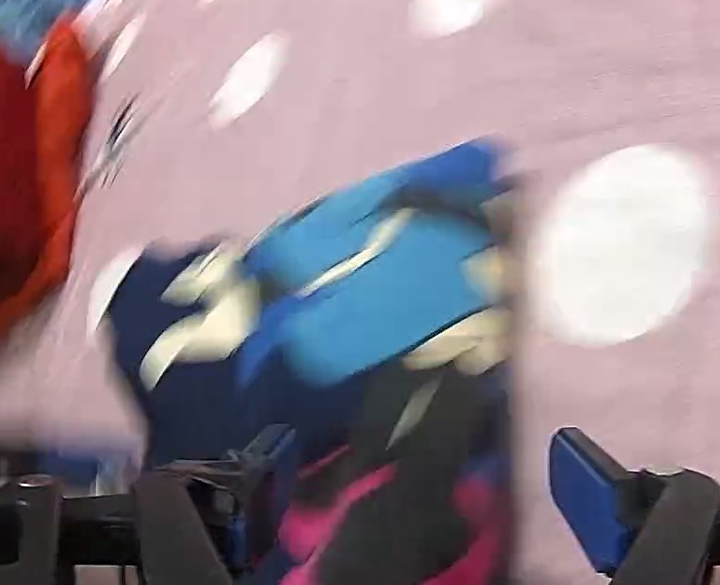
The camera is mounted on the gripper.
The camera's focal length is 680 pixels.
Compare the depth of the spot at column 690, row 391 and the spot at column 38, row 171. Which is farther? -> The spot at column 38, row 171.
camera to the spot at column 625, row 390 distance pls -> 22.7 centimetres.
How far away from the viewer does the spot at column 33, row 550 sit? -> 7.0 centimetres.
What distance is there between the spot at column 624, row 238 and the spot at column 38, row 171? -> 59.1 centimetres.
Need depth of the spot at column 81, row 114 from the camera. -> 71.2 centimetres.
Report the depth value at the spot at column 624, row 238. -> 24.5 centimetres.
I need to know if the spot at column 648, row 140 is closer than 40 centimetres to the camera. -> Yes.
